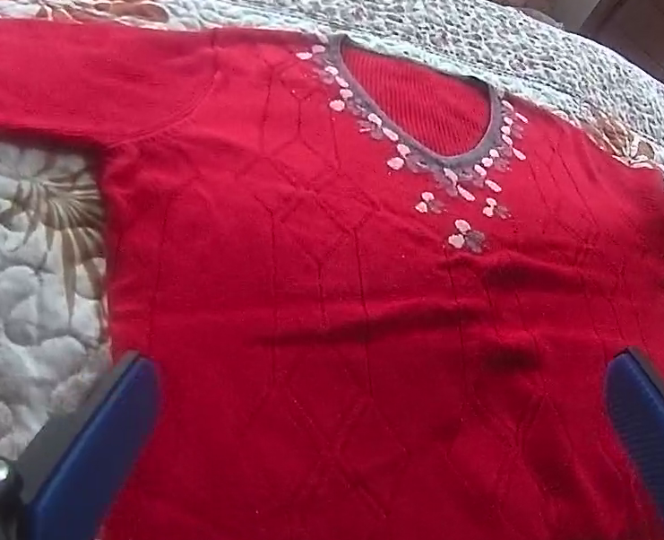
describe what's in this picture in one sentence a red knit sweater with pink and grey decorations around its neckline is spread out on a patterned quilted cover, with two blue gripper fingers at the lower edges.
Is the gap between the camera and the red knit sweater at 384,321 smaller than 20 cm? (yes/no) No
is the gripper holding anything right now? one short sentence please no, the gripper is open and doesn't appear to be holding anything.
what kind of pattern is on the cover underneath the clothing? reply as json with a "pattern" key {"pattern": "floral and leafy"}
